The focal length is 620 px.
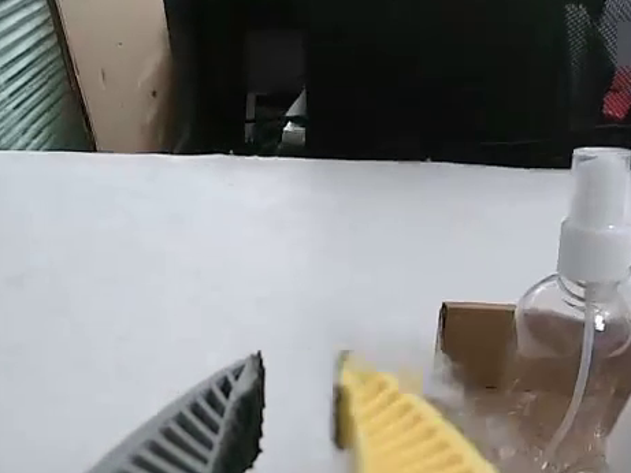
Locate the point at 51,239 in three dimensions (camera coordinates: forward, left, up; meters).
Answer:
(0.423, 0.181, -0.002)

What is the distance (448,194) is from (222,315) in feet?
0.69

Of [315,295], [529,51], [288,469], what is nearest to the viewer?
[288,469]

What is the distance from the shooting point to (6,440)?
0.29m

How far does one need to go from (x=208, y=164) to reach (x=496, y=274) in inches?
9.45

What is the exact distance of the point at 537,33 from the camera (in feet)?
1.88

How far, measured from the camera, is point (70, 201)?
17.99 inches

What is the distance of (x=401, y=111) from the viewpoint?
0.63 m

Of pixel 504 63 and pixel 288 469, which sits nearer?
pixel 288 469

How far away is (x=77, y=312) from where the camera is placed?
369 millimetres

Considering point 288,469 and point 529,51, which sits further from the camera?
point 529,51

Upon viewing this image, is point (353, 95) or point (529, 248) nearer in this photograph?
point (529, 248)

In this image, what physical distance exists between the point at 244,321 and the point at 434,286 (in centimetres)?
12.4

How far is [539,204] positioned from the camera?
47.6 cm

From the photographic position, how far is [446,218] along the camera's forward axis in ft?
1.51

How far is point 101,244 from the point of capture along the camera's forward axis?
1.384 feet

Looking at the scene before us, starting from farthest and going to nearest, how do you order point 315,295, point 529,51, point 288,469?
point 529,51, point 315,295, point 288,469

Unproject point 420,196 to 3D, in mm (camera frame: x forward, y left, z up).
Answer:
(480, -81, 31)

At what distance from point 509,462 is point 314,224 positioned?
22.4 centimetres

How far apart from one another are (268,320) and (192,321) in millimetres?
45

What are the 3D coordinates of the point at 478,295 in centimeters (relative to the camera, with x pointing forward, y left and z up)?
(39.3, -10.2, -3.7)

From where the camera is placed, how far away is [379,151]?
0.66 meters

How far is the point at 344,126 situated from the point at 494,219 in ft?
0.77
